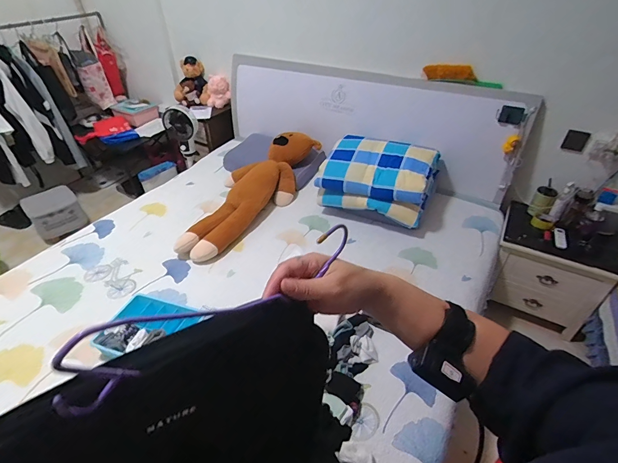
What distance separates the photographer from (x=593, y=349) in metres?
1.42

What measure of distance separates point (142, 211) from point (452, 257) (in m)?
1.54

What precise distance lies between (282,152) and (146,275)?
0.96 metres

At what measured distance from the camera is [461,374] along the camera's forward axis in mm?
367

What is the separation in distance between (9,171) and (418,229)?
8.230 feet

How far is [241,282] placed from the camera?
140.9 cm

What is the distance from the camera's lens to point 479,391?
37.3cm

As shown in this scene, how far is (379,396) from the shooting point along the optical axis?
1.04 metres

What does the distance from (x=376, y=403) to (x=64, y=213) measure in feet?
7.24

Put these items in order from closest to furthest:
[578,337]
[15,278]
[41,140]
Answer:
[15,278]
[578,337]
[41,140]

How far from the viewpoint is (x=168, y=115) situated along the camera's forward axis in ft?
7.09

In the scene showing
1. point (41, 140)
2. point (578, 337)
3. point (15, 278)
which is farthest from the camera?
point (41, 140)

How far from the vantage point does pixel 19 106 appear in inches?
81.91

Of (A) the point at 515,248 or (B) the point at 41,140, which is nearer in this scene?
(A) the point at 515,248

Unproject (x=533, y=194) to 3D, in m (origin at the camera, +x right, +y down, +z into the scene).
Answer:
(1.084, -0.179, 1.654)

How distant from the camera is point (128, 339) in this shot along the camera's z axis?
1.12 metres

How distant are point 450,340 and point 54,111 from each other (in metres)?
2.73

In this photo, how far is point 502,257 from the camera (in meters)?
1.59

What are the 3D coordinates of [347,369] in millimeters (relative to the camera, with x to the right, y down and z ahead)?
(122, 433, 1077)

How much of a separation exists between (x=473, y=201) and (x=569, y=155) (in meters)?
0.43

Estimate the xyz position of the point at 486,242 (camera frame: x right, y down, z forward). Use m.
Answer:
(0.835, 0.052, 1.614)

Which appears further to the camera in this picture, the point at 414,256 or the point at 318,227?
the point at 318,227

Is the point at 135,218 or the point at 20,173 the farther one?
the point at 20,173
